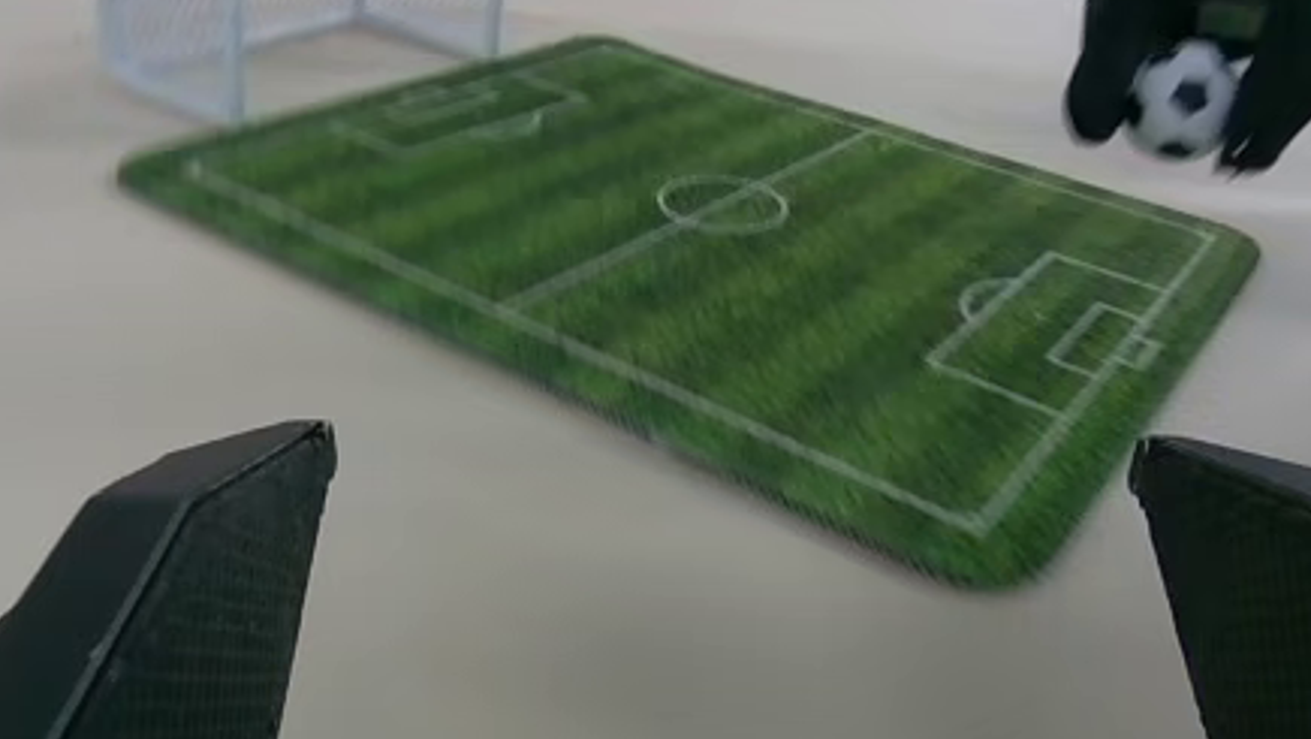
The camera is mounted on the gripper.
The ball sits 9.7 in from the camera.
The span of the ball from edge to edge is 0.8 in.
